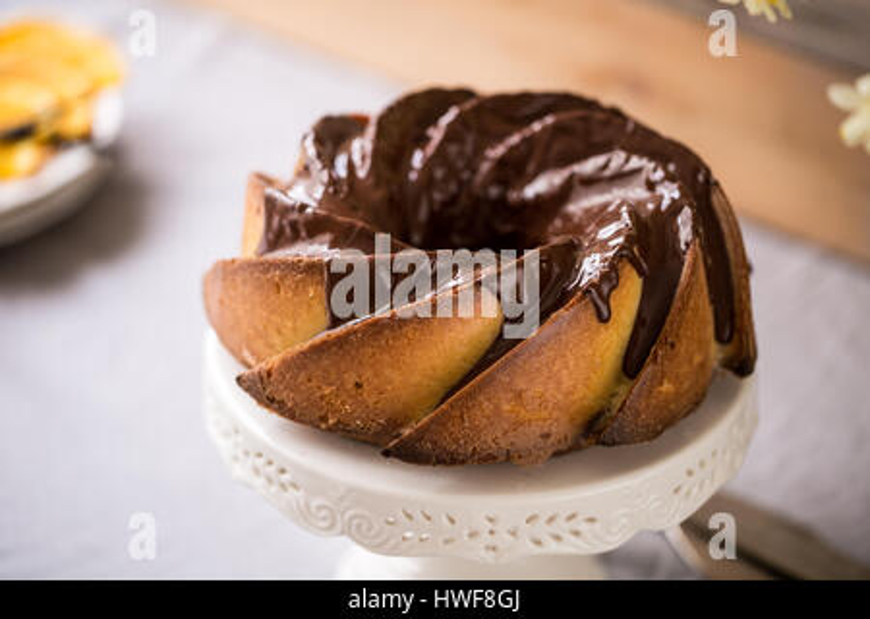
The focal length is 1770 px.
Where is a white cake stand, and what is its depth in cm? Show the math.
Pixel: (476, 494)
Opposite edges: (232, 474), (712, 494)
Size in the image = √((712 - 232)² + (494 - 474)²) = 480 px
Real size ≈ 21.0 cm
Distance from the camera = focal length × real size / size in the image = 1770 × 21.0 / 480 = 77.4 cm
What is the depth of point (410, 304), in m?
0.761
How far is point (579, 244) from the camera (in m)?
0.791
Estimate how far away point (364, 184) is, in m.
0.834
